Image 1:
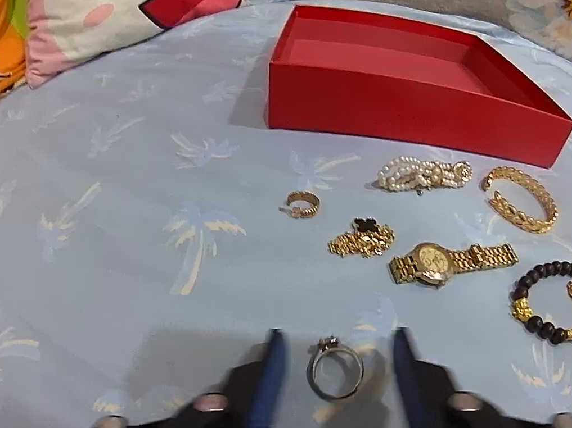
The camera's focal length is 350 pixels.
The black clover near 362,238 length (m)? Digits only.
0.030
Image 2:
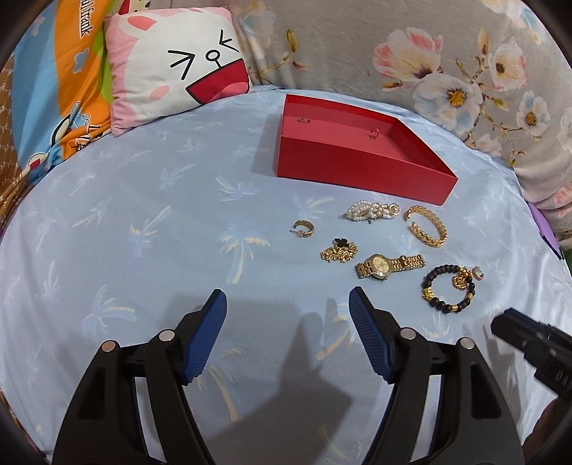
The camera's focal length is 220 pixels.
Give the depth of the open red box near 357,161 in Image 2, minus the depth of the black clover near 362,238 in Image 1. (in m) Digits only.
0.052
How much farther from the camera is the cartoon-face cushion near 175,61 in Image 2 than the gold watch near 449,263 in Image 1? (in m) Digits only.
0.137
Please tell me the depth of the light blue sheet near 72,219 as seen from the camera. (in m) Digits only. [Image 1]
0.153
